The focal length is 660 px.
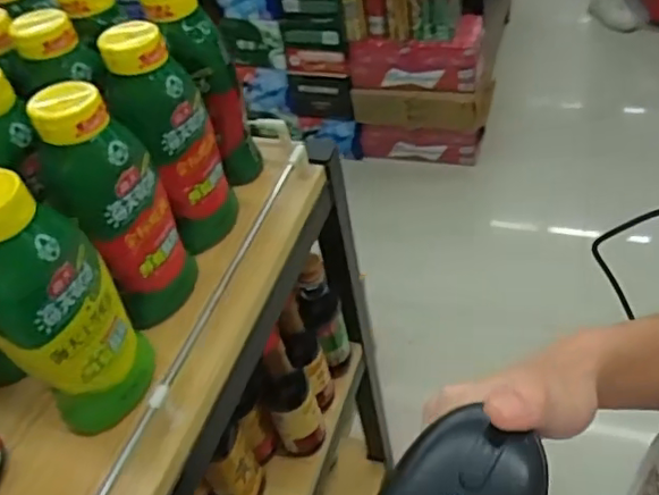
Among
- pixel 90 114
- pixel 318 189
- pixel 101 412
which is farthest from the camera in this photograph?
pixel 318 189

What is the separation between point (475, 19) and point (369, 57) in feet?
1.138

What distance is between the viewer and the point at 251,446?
0.903 meters

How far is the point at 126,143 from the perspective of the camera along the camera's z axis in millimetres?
575

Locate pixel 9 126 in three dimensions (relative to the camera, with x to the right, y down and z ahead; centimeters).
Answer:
(-26.6, -10.4, 59.3)

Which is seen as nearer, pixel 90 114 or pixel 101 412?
pixel 90 114

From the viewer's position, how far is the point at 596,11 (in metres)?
2.331

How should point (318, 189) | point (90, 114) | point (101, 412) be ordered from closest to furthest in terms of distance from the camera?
point (90, 114) < point (101, 412) < point (318, 189)

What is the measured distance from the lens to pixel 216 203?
70.9 centimetres

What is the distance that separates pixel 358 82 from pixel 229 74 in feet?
4.068

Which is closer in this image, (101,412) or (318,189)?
(101,412)

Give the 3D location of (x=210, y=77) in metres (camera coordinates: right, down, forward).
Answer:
(-0.119, -0.176, 0.693)

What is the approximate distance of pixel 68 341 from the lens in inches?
21.14

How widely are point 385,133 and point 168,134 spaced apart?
1.360 m

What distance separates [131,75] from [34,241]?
19.0cm

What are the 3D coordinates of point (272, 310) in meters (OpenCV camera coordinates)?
(-0.064, 0.074, 0.805)

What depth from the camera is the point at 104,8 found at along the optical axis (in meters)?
0.689

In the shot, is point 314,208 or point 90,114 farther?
point 314,208

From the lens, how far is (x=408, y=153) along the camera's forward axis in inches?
79.68

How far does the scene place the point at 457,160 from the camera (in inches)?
79.06

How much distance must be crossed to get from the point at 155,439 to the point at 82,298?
13.4 cm

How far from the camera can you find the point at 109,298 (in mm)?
572

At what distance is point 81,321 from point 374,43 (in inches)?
56.41
